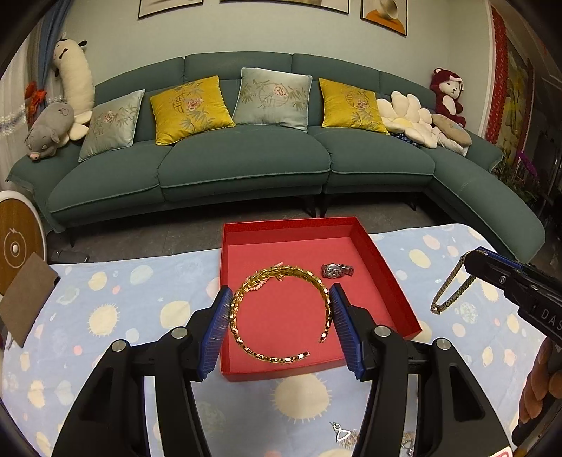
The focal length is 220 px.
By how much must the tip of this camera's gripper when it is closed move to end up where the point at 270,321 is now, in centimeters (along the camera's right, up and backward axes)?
(-1.6, -7.9, -14.6)

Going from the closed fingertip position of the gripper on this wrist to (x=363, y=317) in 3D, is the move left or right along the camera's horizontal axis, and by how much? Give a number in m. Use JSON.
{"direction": "right", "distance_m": 0.035}

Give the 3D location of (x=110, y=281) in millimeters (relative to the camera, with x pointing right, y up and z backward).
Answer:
(-307, -80, -293)

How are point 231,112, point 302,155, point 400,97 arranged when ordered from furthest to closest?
1. point 400,97
2. point 231,112
3. point 302,155

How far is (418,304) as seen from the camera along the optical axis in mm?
297

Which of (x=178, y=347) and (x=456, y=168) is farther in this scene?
(x=456, y=168)

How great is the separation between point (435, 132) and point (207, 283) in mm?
1907

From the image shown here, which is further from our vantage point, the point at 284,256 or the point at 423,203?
the point at 423,203

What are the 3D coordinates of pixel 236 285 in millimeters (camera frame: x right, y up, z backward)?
(-70, -74, -317)

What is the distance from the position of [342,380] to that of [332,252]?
0.728 feet

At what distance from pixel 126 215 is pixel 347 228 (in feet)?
3.003

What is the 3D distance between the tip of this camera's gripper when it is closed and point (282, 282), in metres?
0.201

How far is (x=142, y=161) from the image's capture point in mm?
748

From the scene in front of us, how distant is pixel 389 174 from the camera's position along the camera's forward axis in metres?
0.918

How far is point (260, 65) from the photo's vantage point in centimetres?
106.7

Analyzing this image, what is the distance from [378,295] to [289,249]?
17.0 cm

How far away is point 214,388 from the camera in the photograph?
200mm

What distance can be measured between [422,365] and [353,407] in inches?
7.78

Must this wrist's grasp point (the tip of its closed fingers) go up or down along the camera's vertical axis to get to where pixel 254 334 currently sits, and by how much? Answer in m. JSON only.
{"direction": "down", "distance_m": 0.091}

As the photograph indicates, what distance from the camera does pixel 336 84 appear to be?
1107mm

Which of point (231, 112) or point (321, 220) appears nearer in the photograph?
point (321, 220)

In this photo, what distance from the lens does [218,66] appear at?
1.008 meters

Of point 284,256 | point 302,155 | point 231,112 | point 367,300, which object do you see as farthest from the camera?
point 231,112

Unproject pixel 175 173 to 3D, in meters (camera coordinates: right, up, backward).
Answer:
(-0.411, 0.242, -0.737)

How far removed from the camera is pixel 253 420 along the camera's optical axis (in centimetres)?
17.5

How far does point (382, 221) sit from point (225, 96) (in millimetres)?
1152

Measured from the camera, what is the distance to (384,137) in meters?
1.039
